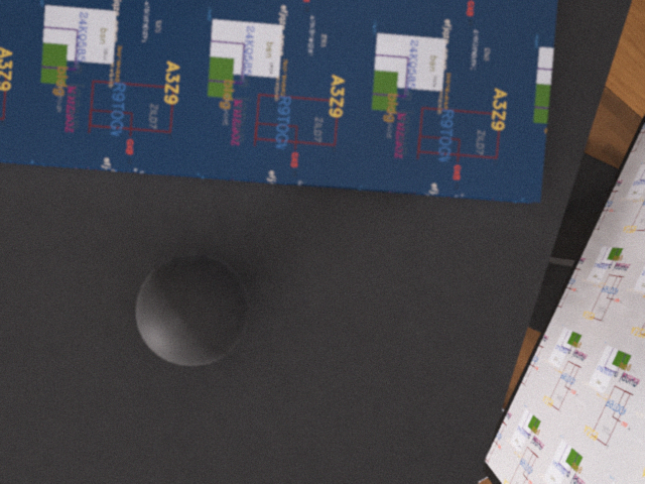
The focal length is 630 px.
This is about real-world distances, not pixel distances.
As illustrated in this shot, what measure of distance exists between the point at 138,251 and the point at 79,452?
0.088 metres

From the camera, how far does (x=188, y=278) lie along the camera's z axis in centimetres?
22.6

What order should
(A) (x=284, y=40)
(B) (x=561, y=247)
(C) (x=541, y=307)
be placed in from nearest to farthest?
1. (A) (x=284, y=40)
2. (B) (x=561, y=247)
3. (C) (x=541, y=307)

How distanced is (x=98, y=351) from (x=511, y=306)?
6.90 inches

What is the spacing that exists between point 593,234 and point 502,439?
0.706ft

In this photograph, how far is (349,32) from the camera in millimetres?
252

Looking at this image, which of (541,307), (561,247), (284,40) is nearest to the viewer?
(284,40)

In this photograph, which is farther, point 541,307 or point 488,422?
point 541,307

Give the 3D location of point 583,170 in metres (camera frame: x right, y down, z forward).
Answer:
(0.315, -0.086, 0.763)

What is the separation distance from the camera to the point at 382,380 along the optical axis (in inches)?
10.55

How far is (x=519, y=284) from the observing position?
0.268m

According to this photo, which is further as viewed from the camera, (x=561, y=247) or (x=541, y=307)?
(x=541, y=307)

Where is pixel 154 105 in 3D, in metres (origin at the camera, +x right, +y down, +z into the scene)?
(-0.067, -0.054, 0.251)

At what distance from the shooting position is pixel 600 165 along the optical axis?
0.763 meters

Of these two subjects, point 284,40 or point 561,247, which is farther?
point 561,247

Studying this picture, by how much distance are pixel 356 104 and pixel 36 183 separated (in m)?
0.136

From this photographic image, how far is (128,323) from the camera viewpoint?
0.867 ft

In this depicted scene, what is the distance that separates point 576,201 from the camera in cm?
76.4

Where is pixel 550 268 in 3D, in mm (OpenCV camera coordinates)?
(277, 32, 765)

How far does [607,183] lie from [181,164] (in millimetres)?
651

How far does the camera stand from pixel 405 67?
9.96 inches

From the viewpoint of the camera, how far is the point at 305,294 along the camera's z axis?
266mm

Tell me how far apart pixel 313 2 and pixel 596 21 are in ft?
0.392
